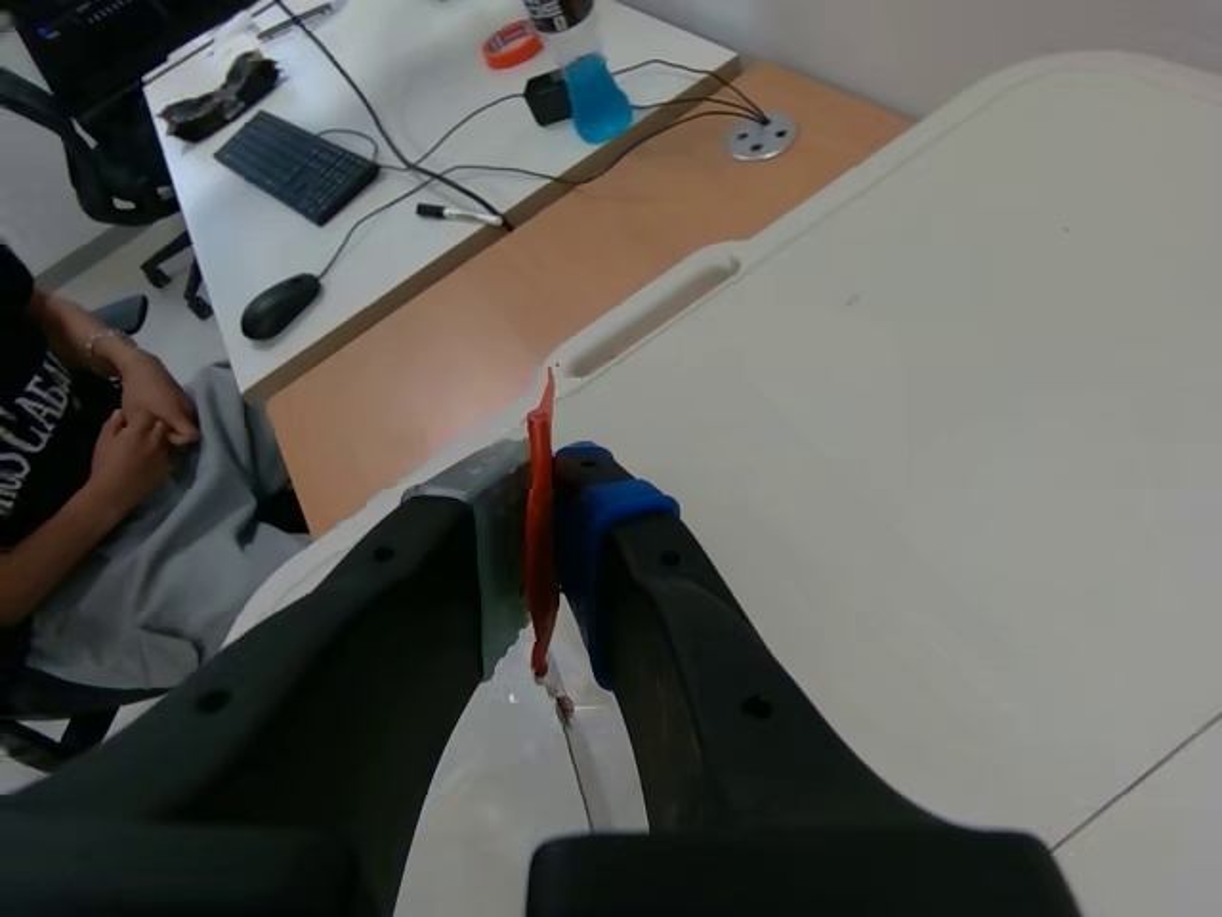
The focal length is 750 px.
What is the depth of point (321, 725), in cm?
7.0
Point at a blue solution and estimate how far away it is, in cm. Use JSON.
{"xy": [600, 104], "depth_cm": 85.7}
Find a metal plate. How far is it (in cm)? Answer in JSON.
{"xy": [753, 142], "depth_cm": 79.7}
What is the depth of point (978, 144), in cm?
36.8
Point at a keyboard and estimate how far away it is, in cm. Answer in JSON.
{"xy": [287, 161], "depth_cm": 108.9}
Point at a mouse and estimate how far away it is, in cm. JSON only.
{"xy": [273, 310], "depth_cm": 86.0}
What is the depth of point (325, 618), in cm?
7.7
